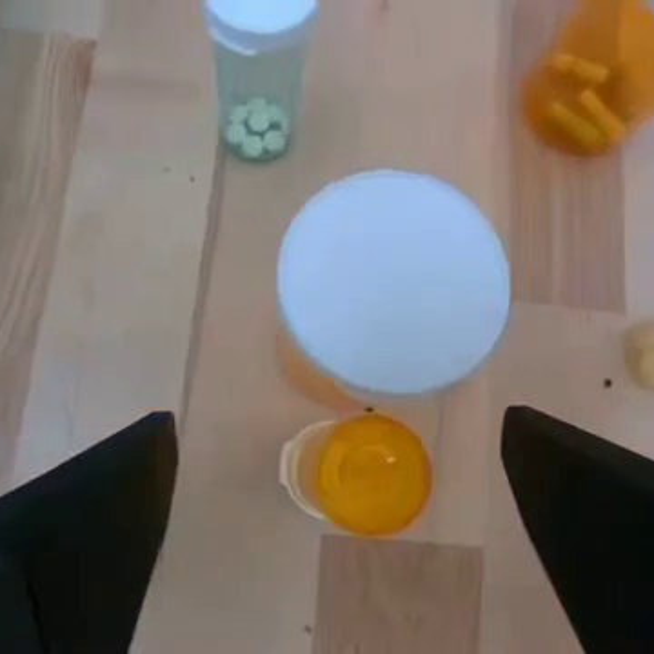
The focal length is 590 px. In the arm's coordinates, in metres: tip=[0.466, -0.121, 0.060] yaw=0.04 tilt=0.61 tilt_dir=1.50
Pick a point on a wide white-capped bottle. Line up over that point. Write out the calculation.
Wide white-capped bottle: pixel (395, 286)
Spot straight below the gripper: (335, 435)
Error right in the picture ≈ 0.011 m
Error up in the picture ≈ 0.028 m
Picture right, in the arm's axes = (cos(yaw), sin(yaw)) = (cos(0.04), sin(0.04)) = (0.999, 0.040)
Picture up, in the arm's axes = (-sin(yaw), cos(yaw)) = (-0.040, 0.999)
Move = error right × picture right + error up × picture up = 0.011 × (0.999, 0.040) + 0.028 × (-0.040, 0.999) = (0.010, 0.028) m
Goal = tip + move = (0.466, -0.121) + (0.010, 0.028) = (0.476, -0.093) m
Length of the move = √(0.010² + 0.028²) = 0.030 m
Lined up already (within 0.02 m)? 0.030 ≥ 0.02, so no
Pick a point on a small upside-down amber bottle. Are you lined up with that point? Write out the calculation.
Small upside-down amber bottle: pixel (367, 475)
Spot straight below the gripper: (335, 435)
Error right in the picture ≈ 0.006 m
Error up in the picture ≈ -0.007 m
Picture right, in the arm's axes = (cos(yaw), sin(yaw)) = (cos(0.04), sin(0.04)) = (0.999, 0.040)
Picture up, in the arm's axes = (-sin(yaw), cos(yaw)) = (-0.040, 0.999)
Move = error right × picture right + error up × picture up = 0.006 × (0.999, 0.040) + (-0.007) × (-0.040, 0.999) = (0.006, -0.007) m
Goal = tip + move = (0.466, -0.121) + (0.006, -0.007) = (0.472, -0.128) m
Length of the move = √(0.006² + (-0.007)²) = 0.009 m
Lined up (within 0.02 m)? 0.009 < 0.02, so yes
